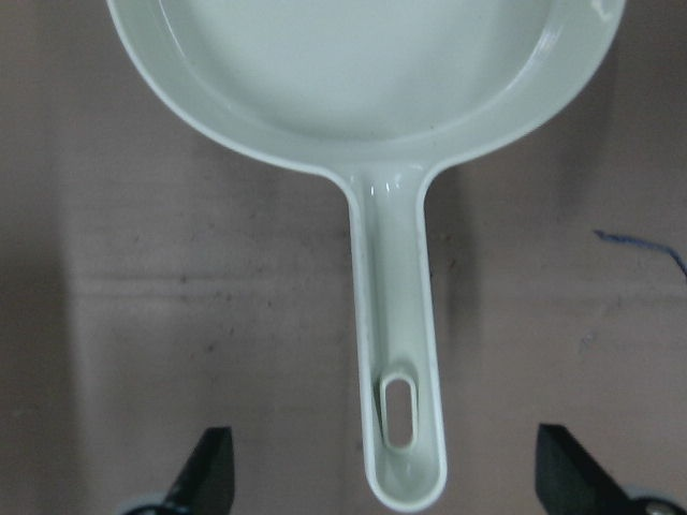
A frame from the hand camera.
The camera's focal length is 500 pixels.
- the spot at column 482, row 435 depth from viewpoint: 11.4 inches
- the spot at column 13, row 263 depth (from camera): 10.4 inches
- the spot at column 502, row 325 distance from the spot at column 439, row 298: 1.5 inches
- closer to viewer the spot at column 502, row 325 vs the spot at column 209, row 120: the spot at column 209, row 120
- viewer distance to the spot at column 601, row 446: 11.6 inches
- the spot at column 249, row 491 distance to camera: 11.5 inches
